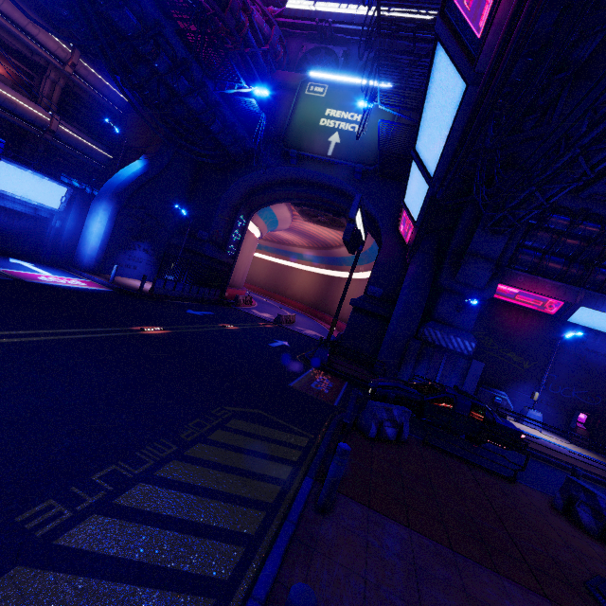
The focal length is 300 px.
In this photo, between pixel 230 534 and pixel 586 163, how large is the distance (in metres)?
12.8

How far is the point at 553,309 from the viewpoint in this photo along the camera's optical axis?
18.8 m

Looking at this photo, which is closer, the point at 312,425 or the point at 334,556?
the point at 334,556

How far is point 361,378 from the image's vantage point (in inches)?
613

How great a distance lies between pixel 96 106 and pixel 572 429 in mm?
40002

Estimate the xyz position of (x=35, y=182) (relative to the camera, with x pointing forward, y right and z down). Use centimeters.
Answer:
(1609, -1421, -641)

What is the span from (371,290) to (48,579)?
19828 millimetres

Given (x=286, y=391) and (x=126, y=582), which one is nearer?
(x=126, y=582)

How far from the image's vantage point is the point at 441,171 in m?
9.83

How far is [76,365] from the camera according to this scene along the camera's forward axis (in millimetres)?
7121

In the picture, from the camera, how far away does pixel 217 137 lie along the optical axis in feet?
67.6

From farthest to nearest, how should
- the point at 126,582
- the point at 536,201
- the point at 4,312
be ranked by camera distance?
the point at 536,201 > the point at 4,312 > the point at 126,582

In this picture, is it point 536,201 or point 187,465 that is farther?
point 536,201

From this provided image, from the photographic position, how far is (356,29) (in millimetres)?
23391

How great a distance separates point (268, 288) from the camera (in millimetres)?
65250

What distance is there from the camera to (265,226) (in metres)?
35.3

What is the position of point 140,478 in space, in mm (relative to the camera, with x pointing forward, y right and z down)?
(4438, -2378, 2572)

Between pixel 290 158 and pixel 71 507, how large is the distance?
930 inches

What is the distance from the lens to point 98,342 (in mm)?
8914

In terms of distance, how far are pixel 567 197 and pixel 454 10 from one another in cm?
1483

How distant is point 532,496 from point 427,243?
594 inches

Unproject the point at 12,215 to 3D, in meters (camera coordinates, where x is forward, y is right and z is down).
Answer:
(16.58, -15.88, -4.79)

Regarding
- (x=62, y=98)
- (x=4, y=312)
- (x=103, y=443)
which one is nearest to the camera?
(x=103, y=443)
